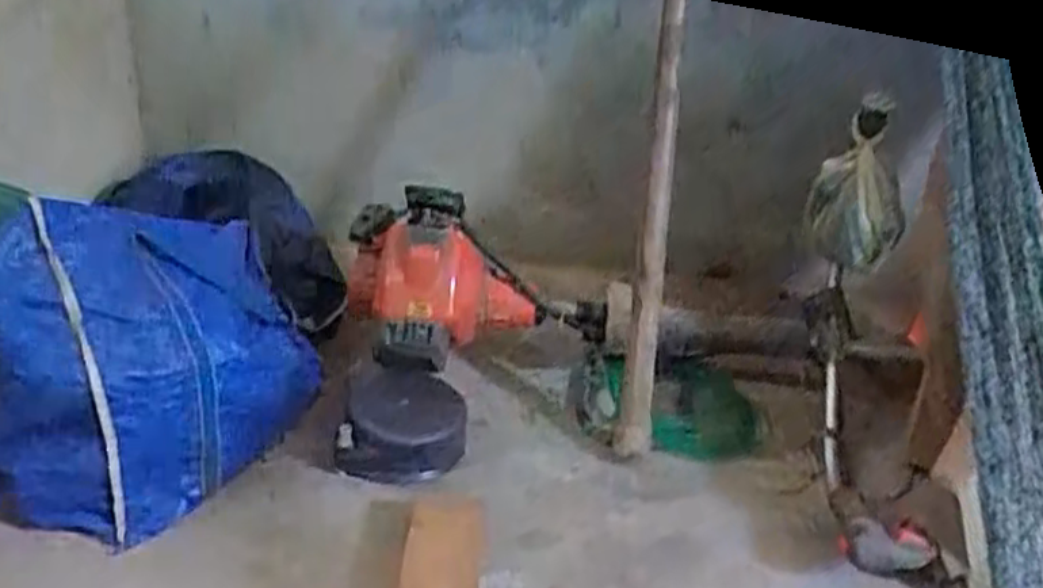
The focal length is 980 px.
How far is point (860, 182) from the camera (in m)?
1.158
